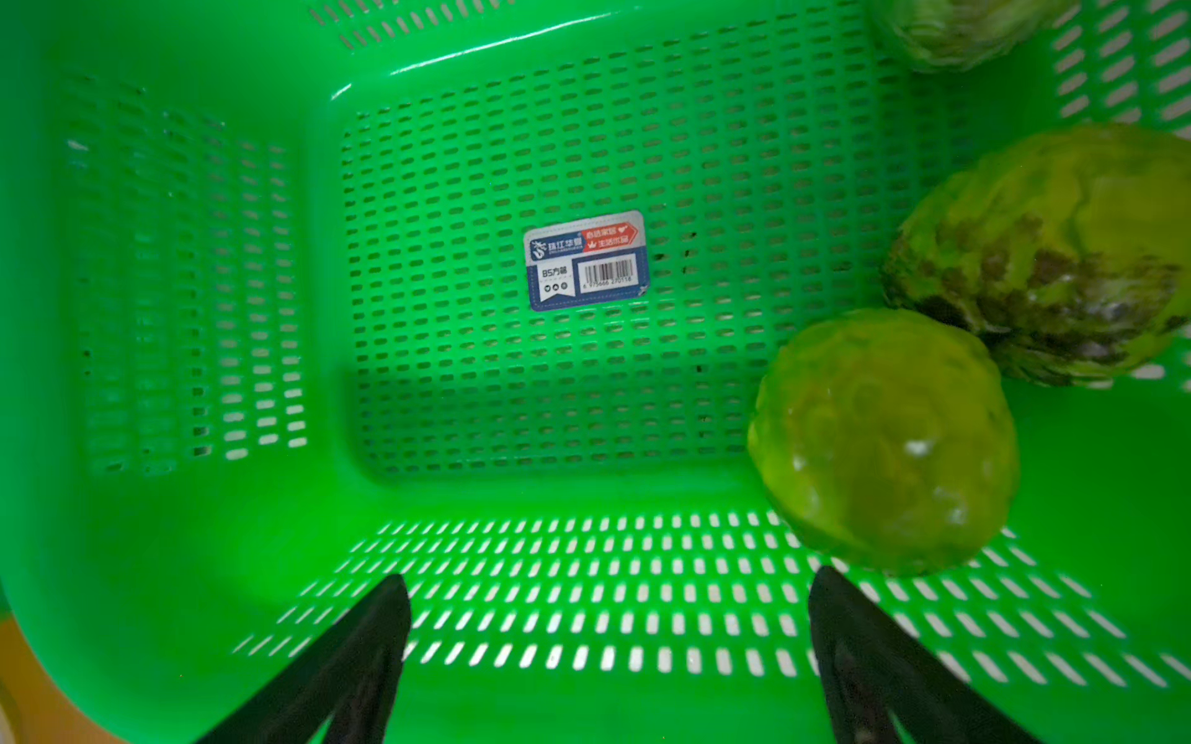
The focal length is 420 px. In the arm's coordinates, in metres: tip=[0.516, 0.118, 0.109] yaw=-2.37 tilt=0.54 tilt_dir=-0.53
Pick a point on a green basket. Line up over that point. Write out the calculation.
Green basket: pixel (299, 407)
Where the gripper would land: (634, 501)
Gap right in the picture ~ -0.161 m
Gap up in the picture ~ 0.038 m
Picture right, in the arm's axes = (cos(yaw), sin(yaw)) = (cos(-2.37), sin(-2.37)) = (-0.717, -0.697)
Picture up, in the arm's axes = (-sin(yaw), cos(yaw)) = (0.697, -0.717)
Move = gap right * picture right + gap up * picture up = -0.161 * (-0.717, -0.697) + 0.038 * (0.697, -0.717) = (0.142, 0.085) m
Goal = tip + move = (0.516, 0.118) + (0.142, 0.085) = (0.658, 0.203) m
Length of the move = sqrt(0.142**2 + 0.085**2) = 0.165 m
Lined up already (within 0.02 m)? 0.165 >= 0.02, so no
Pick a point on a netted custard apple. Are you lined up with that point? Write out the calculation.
Netted custard apple: pixel (1039, 254)
Where the gripper would land: (634, 501)
Gap right in the picture ~ 0.111 m
Gap up in the picture ~ 0.079 m
Picture right, in the arm's axes = (cos(yaw), sin(yaw)) = (cos(-2.37), sin(-2.37)) = (-0.717, -0.697)
Picture up, in the arm's axes = (-sin(yaw), cos(yaw)) = (0.697, -0.717)
Move = gap right * picture right + gap up * picture up = 0.111 * (-0.717, -0.697) + 0.079 * (0.697, -0.717) = (-0.025, -0.134) m
Goal = tip + move = (0.516, 0.118) + (-0.025, -0.134) = (0.491, -0.016) m
Length of the move = sqrt((-0.025)**2 + (-0.134)**2) = 0.136 m
Lined up (within 0.02 m)? 0.136 >= 0.02, so no
